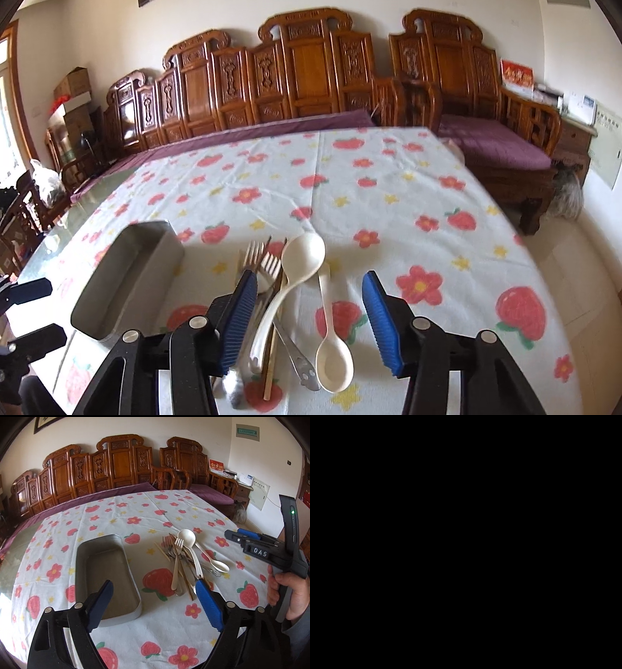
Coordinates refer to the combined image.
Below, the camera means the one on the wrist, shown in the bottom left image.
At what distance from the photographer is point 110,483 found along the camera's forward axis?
3.568ft

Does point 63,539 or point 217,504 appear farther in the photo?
point 217,504

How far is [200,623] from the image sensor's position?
0.639 feet

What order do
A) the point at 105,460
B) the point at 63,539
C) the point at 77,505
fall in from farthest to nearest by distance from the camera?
the point at 105,460 > the point at 77,505 > the point at 63,539

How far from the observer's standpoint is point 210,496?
949 mm

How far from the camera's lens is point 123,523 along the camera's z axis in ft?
1.41

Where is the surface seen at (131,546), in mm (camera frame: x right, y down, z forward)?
(-70, -6, 345)

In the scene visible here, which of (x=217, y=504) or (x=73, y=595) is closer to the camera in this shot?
(x=73, y=595)

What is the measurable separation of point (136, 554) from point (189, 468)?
57.79 inches

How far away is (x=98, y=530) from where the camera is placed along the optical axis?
0.40m

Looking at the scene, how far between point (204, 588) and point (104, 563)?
0.27 meters

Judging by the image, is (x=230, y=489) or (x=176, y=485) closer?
(x=176, y=485)

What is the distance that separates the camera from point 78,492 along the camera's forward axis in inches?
39.64

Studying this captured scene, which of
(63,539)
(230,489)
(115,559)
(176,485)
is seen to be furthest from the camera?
(230,489)

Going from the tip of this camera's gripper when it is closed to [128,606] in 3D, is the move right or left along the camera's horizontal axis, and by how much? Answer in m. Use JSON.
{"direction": "left", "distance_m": 0.054}

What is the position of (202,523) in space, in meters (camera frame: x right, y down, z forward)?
(0.191, -0.103, 0.448)

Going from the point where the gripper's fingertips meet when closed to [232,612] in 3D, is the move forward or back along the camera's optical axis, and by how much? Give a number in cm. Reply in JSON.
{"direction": "back", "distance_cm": 7.0}

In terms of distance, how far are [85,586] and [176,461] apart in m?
1.52

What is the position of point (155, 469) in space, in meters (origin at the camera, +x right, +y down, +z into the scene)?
(0.005, -0.795, 1.002)

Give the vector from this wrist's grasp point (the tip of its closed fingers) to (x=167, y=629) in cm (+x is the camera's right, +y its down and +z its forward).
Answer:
(2.5, 11.8, 6.1)

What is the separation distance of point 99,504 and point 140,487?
637mm

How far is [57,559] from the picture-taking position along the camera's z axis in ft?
0.97

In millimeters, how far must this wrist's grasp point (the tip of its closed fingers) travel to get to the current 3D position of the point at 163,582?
143

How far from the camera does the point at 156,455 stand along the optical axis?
109.2 cm

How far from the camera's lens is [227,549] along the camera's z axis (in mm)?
347

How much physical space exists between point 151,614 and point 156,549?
0.597ft

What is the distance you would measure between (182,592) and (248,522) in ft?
6.19
